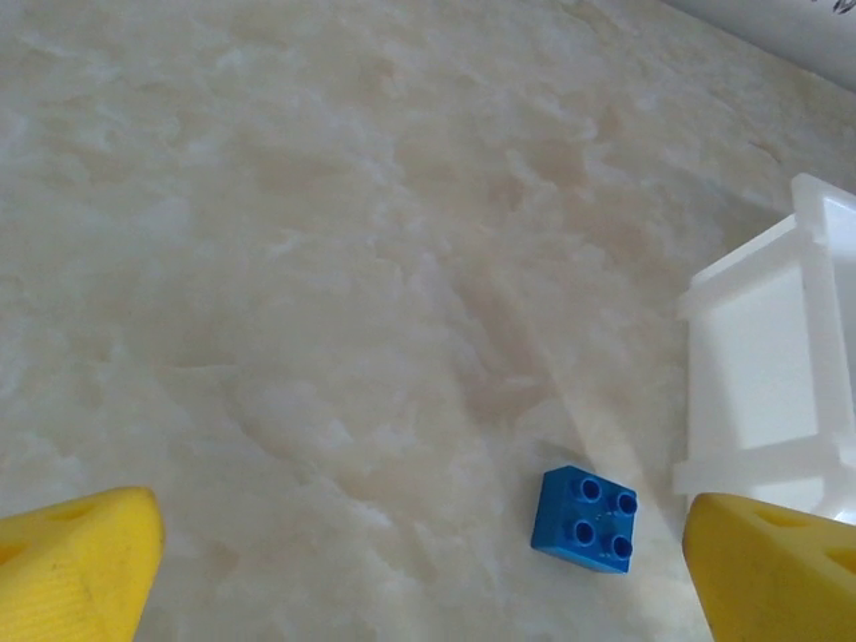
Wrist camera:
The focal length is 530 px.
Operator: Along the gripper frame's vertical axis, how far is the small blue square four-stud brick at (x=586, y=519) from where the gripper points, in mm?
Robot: Down by 81 mm.
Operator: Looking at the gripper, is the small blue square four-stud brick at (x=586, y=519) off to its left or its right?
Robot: Right.
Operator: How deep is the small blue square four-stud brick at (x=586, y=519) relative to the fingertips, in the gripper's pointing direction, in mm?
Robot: 77 mm.
